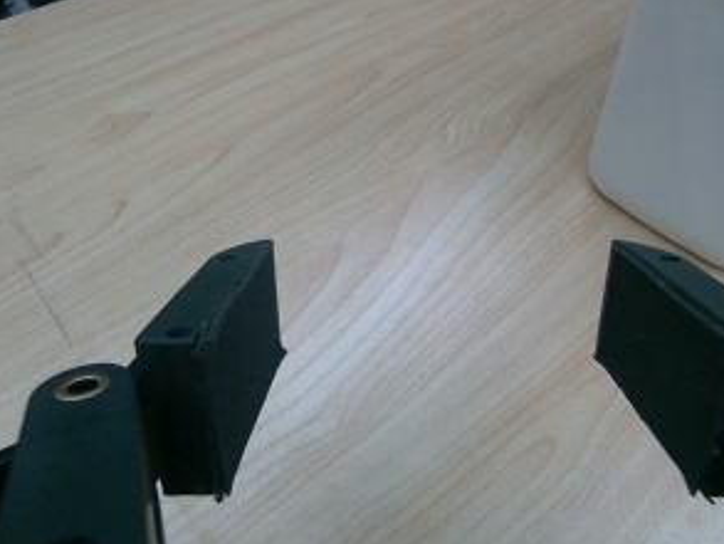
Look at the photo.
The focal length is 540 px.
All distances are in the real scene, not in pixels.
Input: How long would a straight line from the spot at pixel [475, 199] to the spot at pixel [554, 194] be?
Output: about 4.1 centimetres
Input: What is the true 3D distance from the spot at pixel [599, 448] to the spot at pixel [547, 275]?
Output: about 8.0 centimetres
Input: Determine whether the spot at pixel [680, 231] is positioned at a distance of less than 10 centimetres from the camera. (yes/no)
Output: no
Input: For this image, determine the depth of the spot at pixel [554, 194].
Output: about 27.1 centimetres
